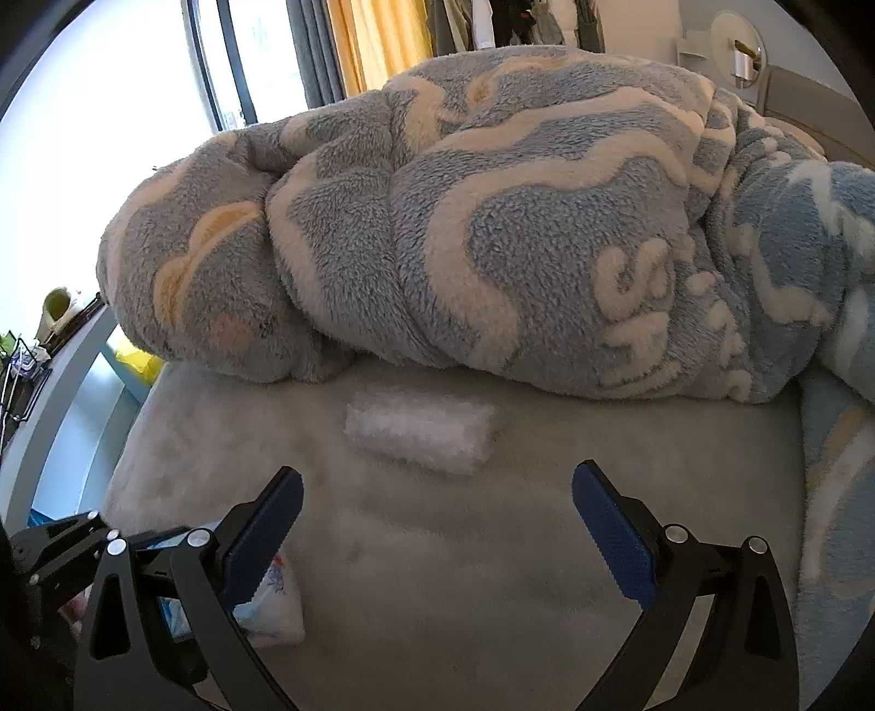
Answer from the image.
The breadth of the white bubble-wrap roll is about 31 mm.
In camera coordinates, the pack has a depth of 94 mm.
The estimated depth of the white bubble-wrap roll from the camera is 138 mm.
